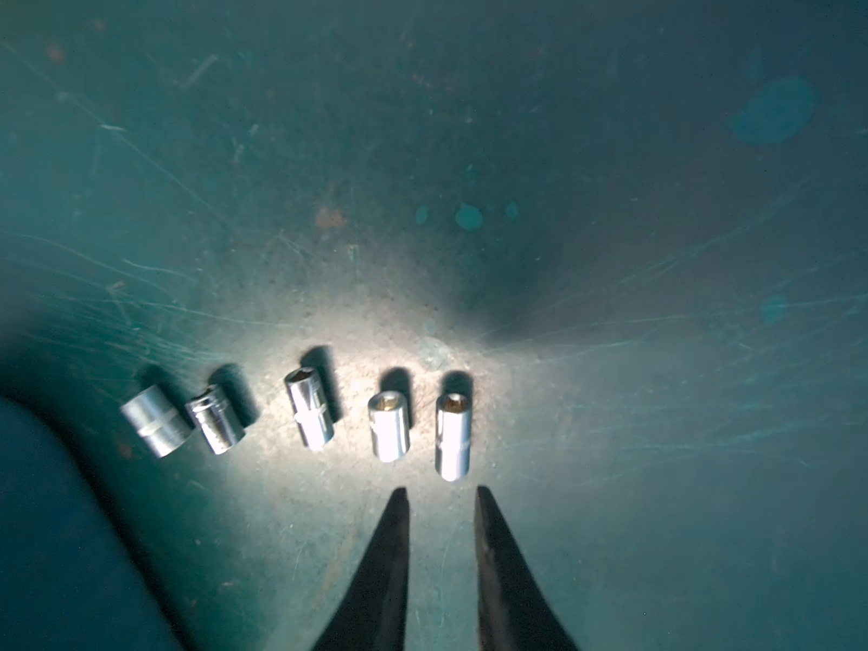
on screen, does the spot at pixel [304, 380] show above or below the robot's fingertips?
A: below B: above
B
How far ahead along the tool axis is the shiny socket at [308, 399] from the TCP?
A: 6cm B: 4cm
B
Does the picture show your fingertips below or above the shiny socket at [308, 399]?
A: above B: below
B
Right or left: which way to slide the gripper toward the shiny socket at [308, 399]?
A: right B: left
B
